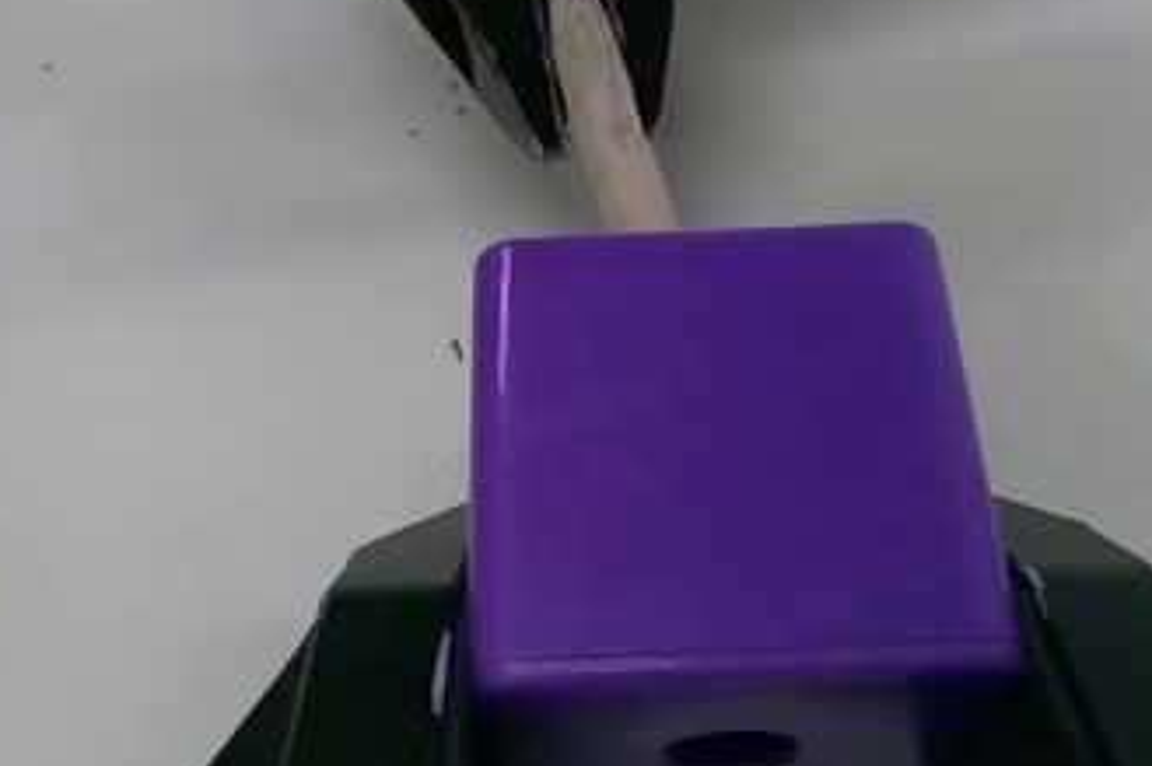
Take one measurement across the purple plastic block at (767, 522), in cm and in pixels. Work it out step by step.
Actual size: about 2.8 cm
Endpoints: (473, 535), (991, 513)
Size in pixels = sqrt((991 - 473)^2 + (535 - 513)^2) = 518 px
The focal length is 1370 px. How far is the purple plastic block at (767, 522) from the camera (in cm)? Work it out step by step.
Distance = focal length * actual size / size in pixels = 1370 * 2.8 / 518 = 7.4 cm
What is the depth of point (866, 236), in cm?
8.1
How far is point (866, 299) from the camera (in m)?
0.08
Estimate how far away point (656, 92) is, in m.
0.10
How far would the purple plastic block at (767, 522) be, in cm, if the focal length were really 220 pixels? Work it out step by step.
Distance = focal length * actual size / size in pixels = 220 * 2.8 / 518 = 1.2 cm
